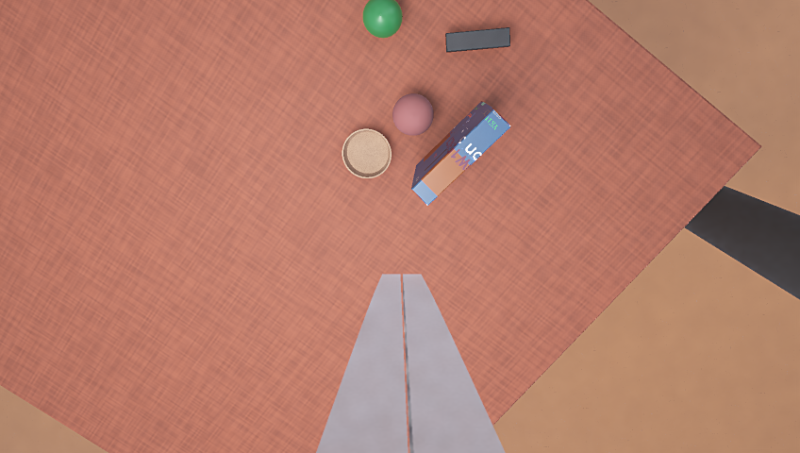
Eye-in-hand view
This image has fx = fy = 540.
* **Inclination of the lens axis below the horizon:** 74 deg
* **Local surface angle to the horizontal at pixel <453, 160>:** 0 deg
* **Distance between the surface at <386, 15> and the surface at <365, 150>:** 0.14 m
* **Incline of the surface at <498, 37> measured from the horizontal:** 0 deg
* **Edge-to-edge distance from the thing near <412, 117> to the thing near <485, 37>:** 0.05 m
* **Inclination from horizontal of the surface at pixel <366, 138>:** 0 deg
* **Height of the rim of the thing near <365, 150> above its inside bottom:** 0.01 m
